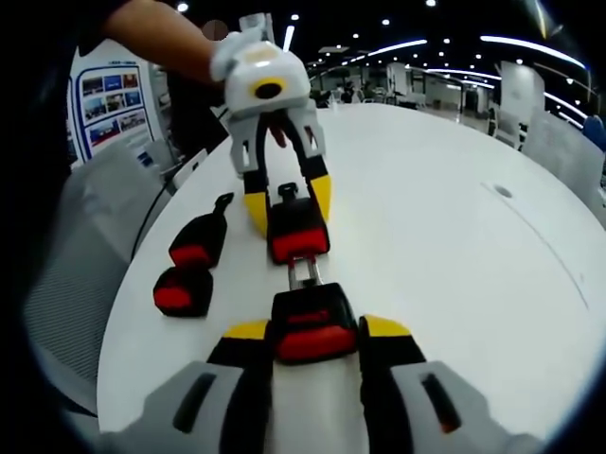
Please compare the point at (143, 194) and the point at (452, 308) and say which is nearer to the camera. Tell me briefly.
The point at (452, 308) is nearer the lens.

Estimate depth: the point at (304, 182). Tell me briefly.
Close to 29.1 cm.

Tell me how far it is between the point at (422, 339) and the point at (371, 295). Tell me briefly.
I get 5.1 cm.

Which one's further back, the point at (371, 295) or the point at (422, 339)? Tell me briefly.
The point at (371, 295) is deeper.

how far away is the point at (160, 110) from the camera in this shot
Tell me briefly.
Maybe 141.1 cm.

does the point at (361, 181) sit further than 40 cm away from the lens
Nope

